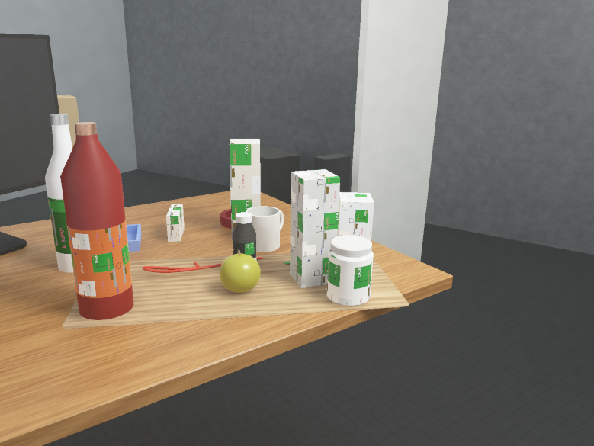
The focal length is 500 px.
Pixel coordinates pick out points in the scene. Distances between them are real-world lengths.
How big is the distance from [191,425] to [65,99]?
1.56 m

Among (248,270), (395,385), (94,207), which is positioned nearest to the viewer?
(94,207)

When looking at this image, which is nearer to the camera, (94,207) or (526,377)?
(94,207)

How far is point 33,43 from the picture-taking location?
3.612ft

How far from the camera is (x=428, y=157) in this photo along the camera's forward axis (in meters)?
2.61

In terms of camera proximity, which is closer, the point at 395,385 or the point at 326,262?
the point at 326,262

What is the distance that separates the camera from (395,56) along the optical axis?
2271mm

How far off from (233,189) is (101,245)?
40.5 cm

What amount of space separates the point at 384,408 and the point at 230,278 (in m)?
1.16

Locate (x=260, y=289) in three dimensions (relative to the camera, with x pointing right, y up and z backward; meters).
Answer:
(-0.068, -0.123, -0.922)

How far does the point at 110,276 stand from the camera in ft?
2.59

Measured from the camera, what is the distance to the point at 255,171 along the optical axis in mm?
1116

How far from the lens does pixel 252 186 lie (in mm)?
1126

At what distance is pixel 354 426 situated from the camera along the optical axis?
169.7 centimetres

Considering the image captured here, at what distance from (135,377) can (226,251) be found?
0.45m

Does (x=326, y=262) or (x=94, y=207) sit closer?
(x=94, y=207)

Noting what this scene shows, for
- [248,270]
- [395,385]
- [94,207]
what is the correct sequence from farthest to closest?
[395,385]
[248,270]
[94,207]

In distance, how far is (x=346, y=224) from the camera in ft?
3.55

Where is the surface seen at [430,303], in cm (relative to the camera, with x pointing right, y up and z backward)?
(68.1, -41.2, -253.8)

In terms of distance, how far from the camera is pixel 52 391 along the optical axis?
0.64 meters

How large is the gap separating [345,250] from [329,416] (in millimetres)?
1108

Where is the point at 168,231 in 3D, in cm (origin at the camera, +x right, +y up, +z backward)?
(-29.1, -1.9, -112.8)

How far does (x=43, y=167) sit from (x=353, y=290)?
0.81 metres
